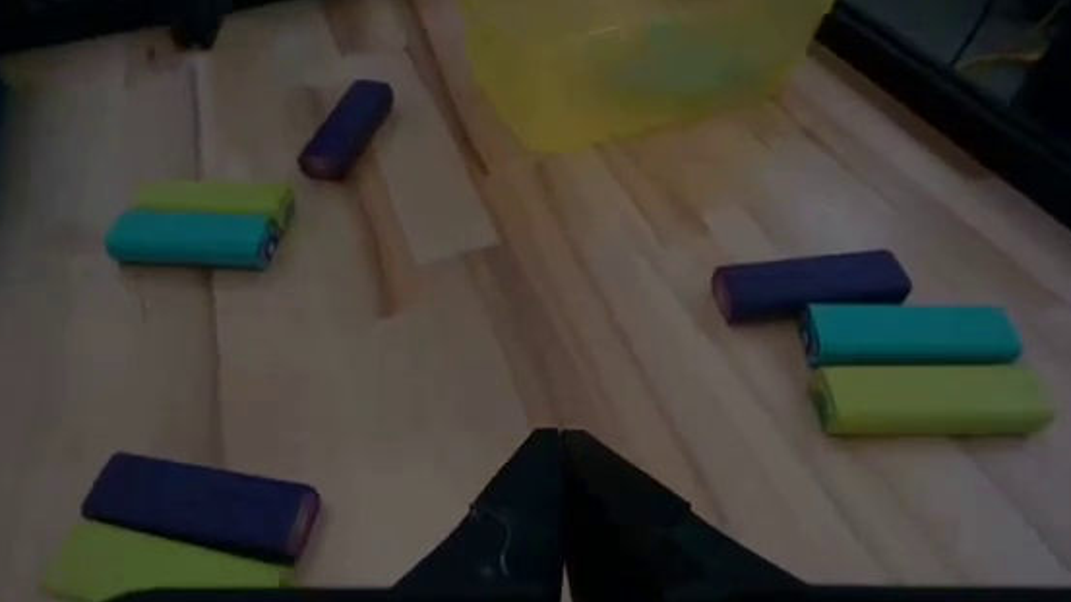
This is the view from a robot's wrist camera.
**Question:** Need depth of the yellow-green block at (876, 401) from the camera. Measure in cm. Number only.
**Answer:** 22.3

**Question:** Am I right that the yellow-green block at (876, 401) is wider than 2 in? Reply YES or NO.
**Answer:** NO

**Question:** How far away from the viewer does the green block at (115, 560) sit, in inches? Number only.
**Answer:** 7.8

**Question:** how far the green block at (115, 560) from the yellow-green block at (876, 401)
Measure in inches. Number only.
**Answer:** 10.3

